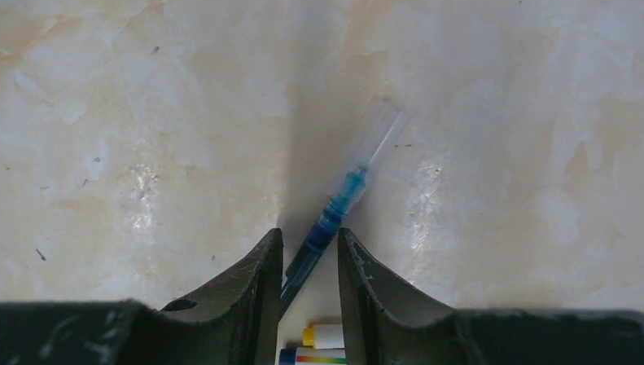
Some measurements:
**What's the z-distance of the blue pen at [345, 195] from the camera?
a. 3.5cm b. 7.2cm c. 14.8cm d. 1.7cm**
c

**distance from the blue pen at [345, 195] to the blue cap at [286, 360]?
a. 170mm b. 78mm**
b

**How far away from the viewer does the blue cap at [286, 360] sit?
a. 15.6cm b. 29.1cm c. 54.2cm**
a

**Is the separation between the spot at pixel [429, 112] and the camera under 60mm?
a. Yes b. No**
b

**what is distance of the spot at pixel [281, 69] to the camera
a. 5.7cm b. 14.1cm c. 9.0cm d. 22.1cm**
b

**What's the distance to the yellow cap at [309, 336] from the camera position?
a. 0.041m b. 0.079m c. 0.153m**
c

